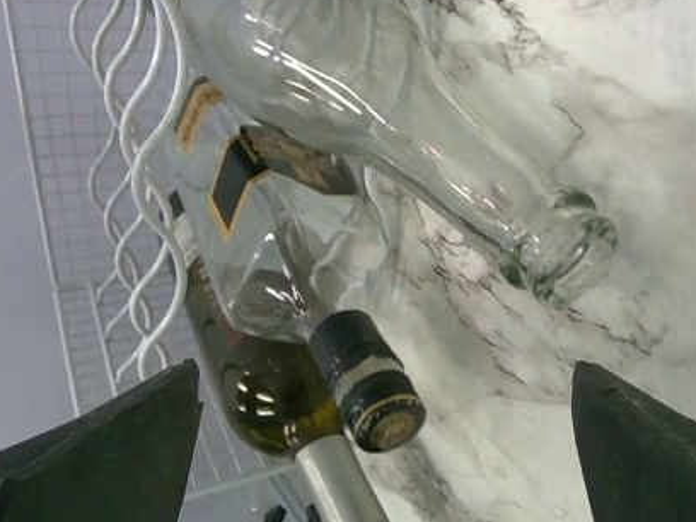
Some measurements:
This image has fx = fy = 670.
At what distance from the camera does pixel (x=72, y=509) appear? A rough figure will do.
Approx. 95 millimetres
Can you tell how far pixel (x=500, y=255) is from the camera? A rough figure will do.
Approx. 187 millimetres
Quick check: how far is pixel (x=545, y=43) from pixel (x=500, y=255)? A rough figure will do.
Approx. 76 millimetres
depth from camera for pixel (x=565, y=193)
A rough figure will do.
Approx. 176 millimetres
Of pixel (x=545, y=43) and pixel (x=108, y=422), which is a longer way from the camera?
Pixel (x=545, y=43)
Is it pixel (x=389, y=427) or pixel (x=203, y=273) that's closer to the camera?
Pixel (x=389, y=427)
